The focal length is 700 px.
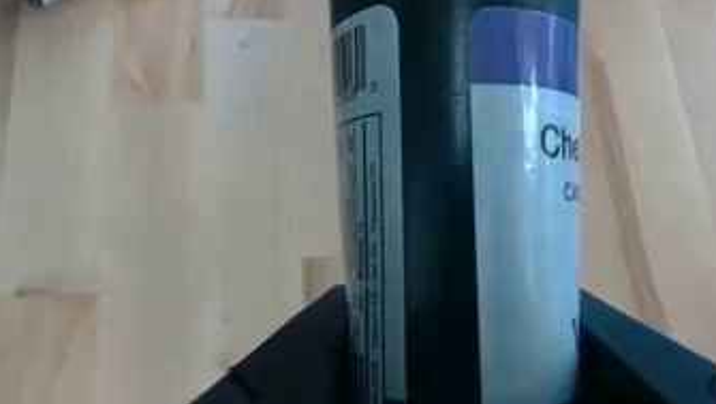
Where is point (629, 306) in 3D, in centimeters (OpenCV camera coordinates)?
(13.5, 5.2, 33.7)

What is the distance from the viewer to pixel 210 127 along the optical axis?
0.340 metres

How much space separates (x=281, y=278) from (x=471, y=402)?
9.70 inches

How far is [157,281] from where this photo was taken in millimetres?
311

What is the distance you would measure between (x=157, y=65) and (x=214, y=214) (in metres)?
0.083

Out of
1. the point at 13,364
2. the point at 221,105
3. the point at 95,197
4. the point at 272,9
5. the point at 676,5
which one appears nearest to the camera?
the point at 13,364

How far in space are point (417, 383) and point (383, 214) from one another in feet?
0.064

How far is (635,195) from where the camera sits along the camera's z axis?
1.181 ft

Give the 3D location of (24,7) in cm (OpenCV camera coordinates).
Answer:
(-16.2, -9.5, 34.9)

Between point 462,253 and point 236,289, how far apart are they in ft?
0.812

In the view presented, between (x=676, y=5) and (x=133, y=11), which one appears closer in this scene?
(x=133, y=11)

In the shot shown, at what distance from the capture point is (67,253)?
310 millimetres

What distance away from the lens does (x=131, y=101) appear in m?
0.339

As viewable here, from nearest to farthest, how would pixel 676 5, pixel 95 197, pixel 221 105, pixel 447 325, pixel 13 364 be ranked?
pixel 447 325, pixel 13 364, pixel 95 197, pixel 221 105, pixel 676 5

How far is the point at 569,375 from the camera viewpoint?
8.1 centimetres

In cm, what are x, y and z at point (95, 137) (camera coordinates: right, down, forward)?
(-12.1, -3.0, 33.0)

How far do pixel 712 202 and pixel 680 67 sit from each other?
8.4 cm

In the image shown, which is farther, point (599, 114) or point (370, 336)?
point (599, 114)

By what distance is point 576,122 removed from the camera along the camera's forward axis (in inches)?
3.38

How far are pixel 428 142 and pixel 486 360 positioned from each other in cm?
2.5

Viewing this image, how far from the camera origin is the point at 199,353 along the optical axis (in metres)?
0.302

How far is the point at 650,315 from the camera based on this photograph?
337 mm
